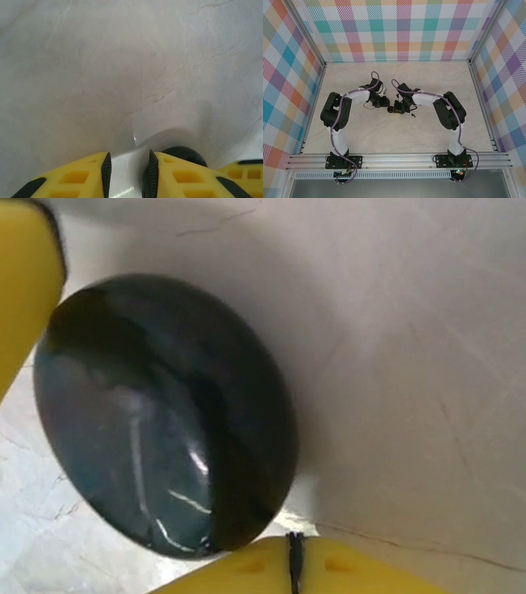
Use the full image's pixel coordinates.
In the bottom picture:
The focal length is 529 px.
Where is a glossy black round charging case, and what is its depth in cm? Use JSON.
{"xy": [167, 412], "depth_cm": 7.2}
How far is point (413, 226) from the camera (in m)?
0.065
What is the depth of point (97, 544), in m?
0.144
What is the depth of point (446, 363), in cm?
7.0
